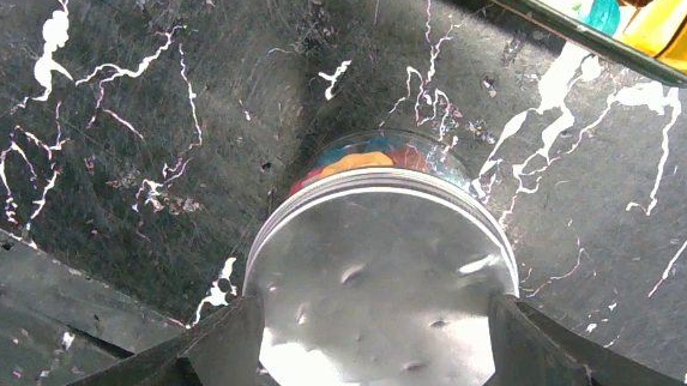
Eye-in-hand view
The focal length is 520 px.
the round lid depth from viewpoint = 15 centimeters
